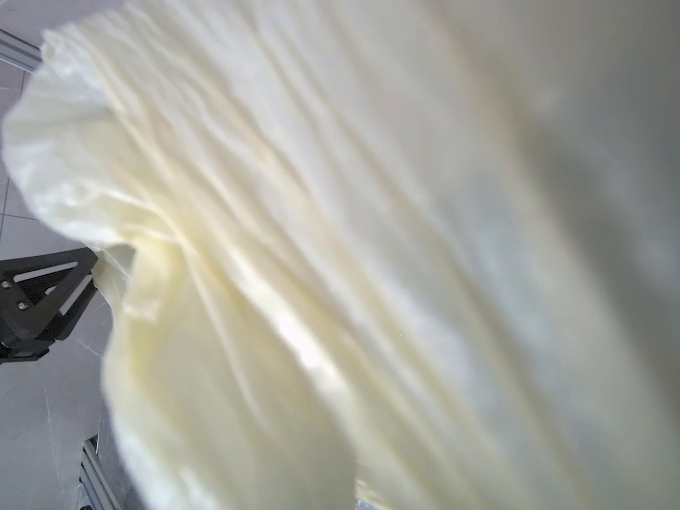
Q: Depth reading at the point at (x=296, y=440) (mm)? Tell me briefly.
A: 75 millimeters, roughly.
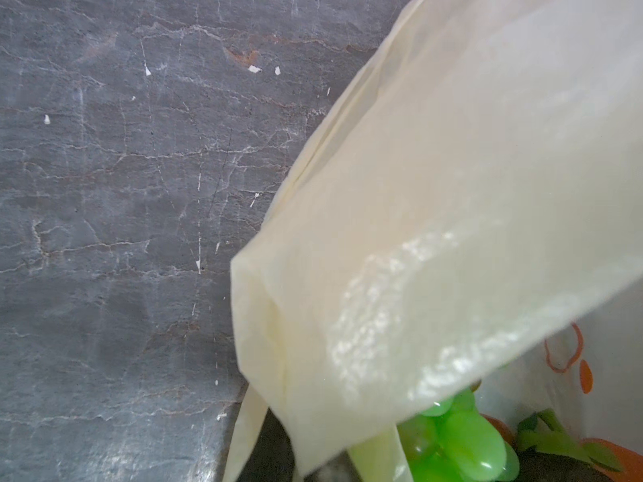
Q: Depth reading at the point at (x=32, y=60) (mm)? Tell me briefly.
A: 122 millimeters, roughly.
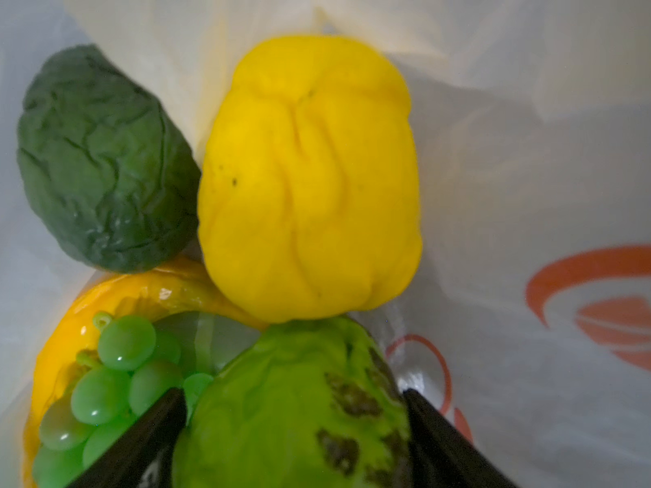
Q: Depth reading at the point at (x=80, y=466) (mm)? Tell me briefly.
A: 90 millimeters, roughly.
